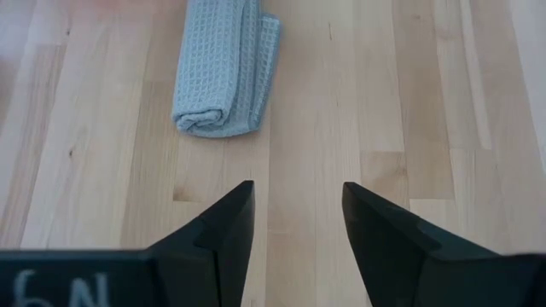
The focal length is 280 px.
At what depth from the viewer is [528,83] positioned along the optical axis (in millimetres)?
299

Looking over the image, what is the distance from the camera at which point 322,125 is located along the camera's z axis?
0.948 feet

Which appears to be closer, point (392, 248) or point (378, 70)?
point (392, 248)

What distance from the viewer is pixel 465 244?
0.204 ft

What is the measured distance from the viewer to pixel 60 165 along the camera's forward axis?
0.28 meters

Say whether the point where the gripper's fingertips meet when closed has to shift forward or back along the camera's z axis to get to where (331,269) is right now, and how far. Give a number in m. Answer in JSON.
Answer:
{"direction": "forward", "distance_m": 0.147}

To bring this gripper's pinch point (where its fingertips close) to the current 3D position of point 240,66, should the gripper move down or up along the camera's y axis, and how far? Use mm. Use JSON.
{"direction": "up", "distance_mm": 106}

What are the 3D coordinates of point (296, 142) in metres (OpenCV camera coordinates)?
(0.024, -0.012, 0.285)

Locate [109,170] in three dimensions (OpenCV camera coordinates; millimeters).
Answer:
(-164, 16, 278)

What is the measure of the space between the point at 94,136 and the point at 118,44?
0.11 m

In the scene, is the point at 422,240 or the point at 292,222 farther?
the point at 292,222

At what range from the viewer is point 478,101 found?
295mm

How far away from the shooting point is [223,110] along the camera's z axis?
0.844 ft

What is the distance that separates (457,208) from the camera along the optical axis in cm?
26.9

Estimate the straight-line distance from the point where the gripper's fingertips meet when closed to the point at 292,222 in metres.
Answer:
0.16

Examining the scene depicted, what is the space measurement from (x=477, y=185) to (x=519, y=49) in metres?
0.17

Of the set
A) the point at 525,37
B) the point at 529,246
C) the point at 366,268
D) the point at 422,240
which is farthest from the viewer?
the point at 525,37

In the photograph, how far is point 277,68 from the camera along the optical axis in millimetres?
304

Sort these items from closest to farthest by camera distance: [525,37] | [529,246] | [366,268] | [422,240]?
[422,240] → [366,268] → [529,246] → [525,37]

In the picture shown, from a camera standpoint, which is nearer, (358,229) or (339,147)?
(358,229)

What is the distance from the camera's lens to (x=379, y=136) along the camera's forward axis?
28.6cm

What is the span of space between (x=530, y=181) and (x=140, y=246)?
0.39 metres

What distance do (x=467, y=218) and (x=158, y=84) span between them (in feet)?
1.12

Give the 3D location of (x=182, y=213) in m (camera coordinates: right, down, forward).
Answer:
(-0.087, 0.056, 0.268)

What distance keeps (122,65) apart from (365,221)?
1.042 feet

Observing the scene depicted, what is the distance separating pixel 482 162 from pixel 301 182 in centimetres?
18.5

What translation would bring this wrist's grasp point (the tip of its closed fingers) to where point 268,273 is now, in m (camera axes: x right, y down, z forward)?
(-0.015, 0.090, 0.146)
